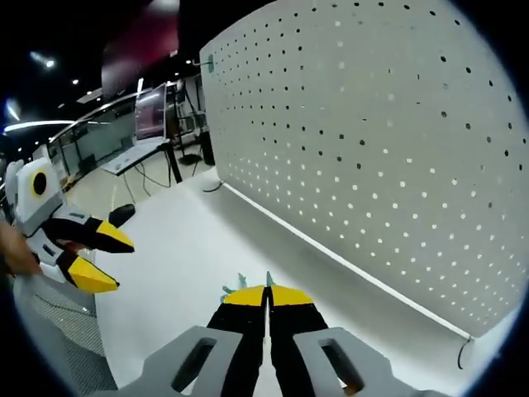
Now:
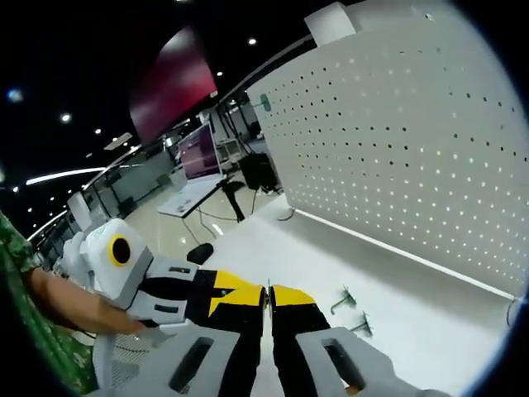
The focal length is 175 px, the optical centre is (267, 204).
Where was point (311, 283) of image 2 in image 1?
[209, 263]
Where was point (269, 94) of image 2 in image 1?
[214, 54]
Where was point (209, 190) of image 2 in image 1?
[148, 151]
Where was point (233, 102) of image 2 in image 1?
hidden
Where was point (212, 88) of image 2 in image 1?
[174, 46]
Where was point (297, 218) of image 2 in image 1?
[221, 192]
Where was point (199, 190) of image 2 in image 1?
[141, 151]
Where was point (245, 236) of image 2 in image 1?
[166, 202]
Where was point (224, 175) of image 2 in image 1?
[167, 139]
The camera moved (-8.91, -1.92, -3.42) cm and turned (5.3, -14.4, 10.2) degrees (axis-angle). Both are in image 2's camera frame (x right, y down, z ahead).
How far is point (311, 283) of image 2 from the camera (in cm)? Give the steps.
Match in image 1: (209, 263)
Lens distortion: too large to triangulate
Depth ≈ 29.5 cm
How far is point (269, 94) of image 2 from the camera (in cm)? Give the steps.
Match in image 1: (214, 54)
Lens distortion: too large to triangulate
Depth ≈ 32.6 cm
